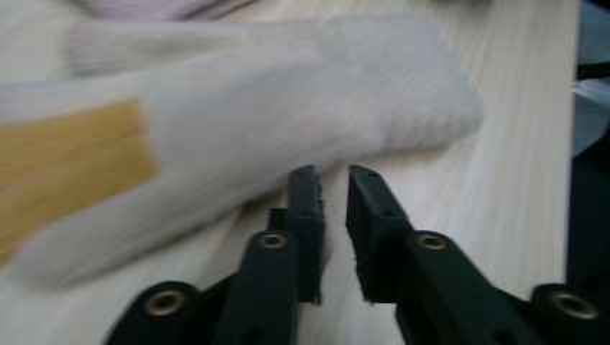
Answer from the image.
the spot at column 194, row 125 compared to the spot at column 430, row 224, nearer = spot at column 194, row 125
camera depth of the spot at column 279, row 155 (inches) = 4.2
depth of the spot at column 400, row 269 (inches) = 2.9
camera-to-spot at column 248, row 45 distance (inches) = 5.8
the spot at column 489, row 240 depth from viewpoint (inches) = 5.2
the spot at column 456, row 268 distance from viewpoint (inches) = 2.4
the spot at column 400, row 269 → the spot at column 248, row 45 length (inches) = 4.8
